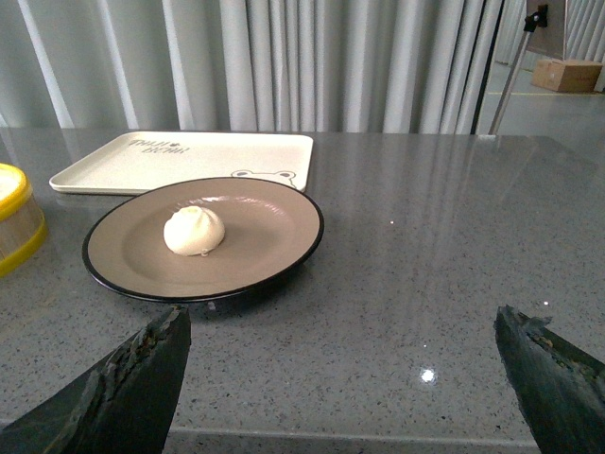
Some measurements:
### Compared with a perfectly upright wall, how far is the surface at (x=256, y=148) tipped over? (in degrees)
86

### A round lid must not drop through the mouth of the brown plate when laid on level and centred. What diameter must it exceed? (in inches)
8.0

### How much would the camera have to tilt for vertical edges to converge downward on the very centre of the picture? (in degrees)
61

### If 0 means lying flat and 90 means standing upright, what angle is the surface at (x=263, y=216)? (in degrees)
22

